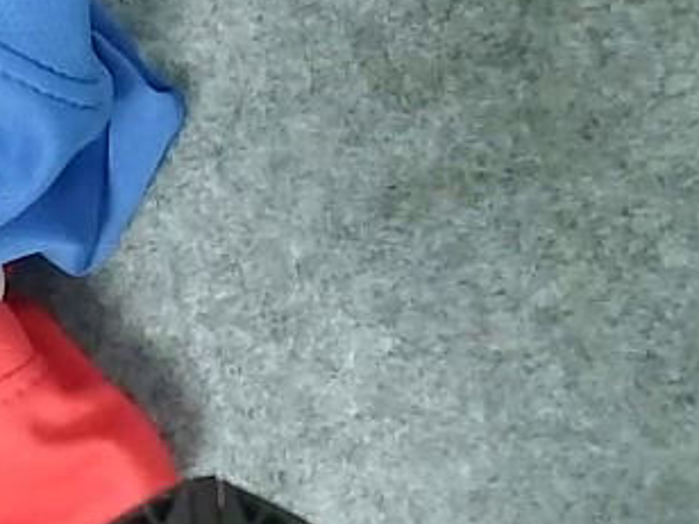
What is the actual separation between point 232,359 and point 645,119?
0.107 m

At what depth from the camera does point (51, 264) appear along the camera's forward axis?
238 millimetres

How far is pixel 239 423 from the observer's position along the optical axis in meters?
0.237

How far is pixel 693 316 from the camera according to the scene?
234 millimetres

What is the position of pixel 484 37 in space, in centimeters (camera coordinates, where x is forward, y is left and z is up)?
(23.6, -3.0, 5.0)

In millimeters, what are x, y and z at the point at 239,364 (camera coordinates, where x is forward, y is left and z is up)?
(237, 26, -24)

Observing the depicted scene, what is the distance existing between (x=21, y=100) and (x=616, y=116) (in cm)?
13.0

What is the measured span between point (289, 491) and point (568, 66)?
0.115m

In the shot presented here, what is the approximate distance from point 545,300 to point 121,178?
9.9 cm

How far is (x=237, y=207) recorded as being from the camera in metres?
0.237

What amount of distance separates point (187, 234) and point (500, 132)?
7.5 centimetres

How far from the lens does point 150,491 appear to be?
8.19 inches

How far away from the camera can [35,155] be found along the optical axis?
18.3 cm

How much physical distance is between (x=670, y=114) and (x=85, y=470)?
5.85 inches

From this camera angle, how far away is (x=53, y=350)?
21.6cm

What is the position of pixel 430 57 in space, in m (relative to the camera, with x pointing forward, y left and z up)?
(0.236, -0.018, 0.046)

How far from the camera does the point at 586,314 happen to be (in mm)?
235

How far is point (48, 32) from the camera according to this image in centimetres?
17.7
